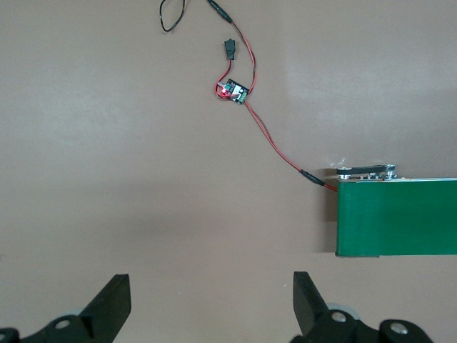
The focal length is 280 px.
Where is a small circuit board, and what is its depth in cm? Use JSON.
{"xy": [232, 87], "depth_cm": 56.9}
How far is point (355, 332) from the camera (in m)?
0.10
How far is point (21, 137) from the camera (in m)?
0.62
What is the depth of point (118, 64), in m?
0.58
